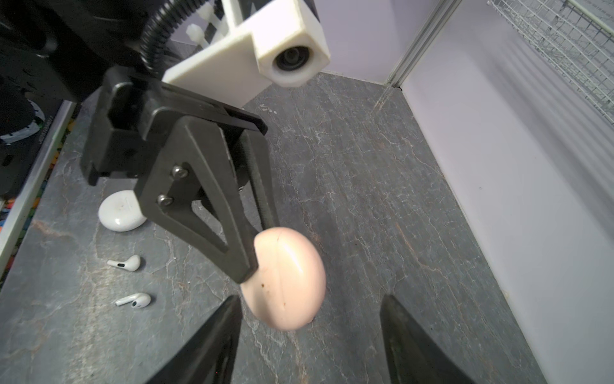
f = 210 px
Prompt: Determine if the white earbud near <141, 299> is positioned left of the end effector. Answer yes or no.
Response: Yes

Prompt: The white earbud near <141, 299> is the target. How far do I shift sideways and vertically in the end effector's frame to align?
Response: Left 18.1 cm / down 11.7 cm

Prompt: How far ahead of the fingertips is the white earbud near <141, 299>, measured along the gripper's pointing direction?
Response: 9.2 cm

